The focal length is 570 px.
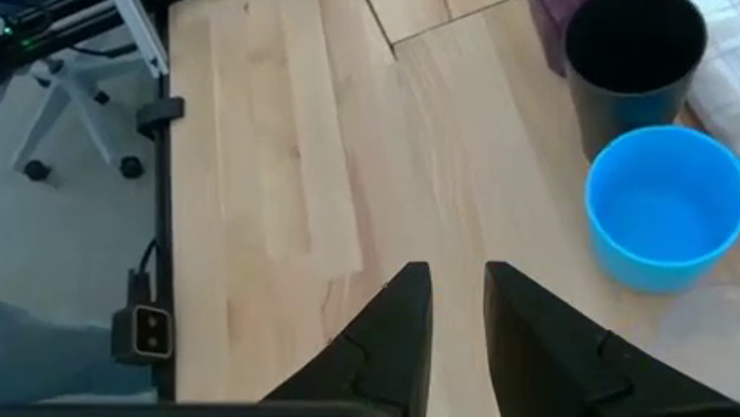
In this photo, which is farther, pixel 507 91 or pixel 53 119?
pixel 53 119

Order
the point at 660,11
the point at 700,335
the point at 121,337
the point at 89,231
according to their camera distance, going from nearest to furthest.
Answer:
the point at 660,11 < the point at 700,335 < the point at 121,337 < the point at 89,231

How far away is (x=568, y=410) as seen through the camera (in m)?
0.065

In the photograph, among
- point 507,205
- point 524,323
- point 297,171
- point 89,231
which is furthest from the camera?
point 89,231

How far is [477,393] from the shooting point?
1.412 feet

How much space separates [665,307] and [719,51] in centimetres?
21.0

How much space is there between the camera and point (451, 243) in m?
0.478

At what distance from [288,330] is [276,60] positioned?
29.9 centimetres

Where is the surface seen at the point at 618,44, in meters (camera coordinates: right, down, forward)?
(0.159, -0.105, 0.344)

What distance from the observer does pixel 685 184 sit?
356mm

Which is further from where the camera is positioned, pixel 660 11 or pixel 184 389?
pixel 184 389

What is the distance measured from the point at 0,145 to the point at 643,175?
2.223m

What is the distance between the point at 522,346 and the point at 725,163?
0.962ft

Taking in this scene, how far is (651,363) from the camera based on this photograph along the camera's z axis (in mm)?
66

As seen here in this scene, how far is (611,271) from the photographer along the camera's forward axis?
0.356m

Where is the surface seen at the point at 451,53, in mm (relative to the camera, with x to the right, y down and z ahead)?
(74, -141, 501)

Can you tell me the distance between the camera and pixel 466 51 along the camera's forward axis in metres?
0.496

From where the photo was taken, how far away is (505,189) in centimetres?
43.8

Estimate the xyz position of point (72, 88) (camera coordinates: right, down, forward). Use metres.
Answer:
(-0.915, -0.374, 1.790)

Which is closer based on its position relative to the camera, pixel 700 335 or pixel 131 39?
pixel 700 335

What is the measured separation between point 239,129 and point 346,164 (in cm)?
13.8

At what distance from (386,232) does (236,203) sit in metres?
0.165

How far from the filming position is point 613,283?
38.8 centimetres
